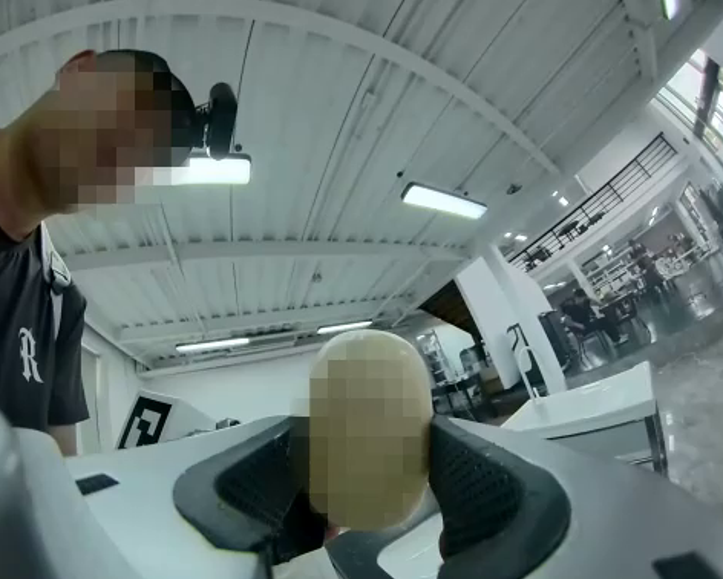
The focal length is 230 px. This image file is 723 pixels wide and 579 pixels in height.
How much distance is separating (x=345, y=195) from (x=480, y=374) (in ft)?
11.293

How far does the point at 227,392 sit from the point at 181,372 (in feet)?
3.204

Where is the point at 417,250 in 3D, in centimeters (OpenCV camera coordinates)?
(78.4, -55.4, 319.1)

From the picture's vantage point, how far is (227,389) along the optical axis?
375.8cm

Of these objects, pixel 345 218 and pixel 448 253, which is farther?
pixel 448 253

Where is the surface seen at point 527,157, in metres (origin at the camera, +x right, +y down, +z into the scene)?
(1.899, -1.556, 2.146)

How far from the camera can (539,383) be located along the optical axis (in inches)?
110.70

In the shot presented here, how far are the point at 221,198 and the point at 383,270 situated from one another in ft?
8.014

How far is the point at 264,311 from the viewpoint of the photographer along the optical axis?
346.1 cm

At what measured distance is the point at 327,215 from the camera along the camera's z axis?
87.44 inches

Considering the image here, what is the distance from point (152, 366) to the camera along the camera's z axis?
132.59 inches

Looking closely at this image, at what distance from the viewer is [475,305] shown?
3.835 metres

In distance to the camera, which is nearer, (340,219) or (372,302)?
(340,219)

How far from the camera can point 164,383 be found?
3340 millimetres

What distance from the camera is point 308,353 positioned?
470.4 cm

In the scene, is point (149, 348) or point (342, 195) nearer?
point (342, 195)

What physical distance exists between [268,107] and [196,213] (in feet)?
3.383
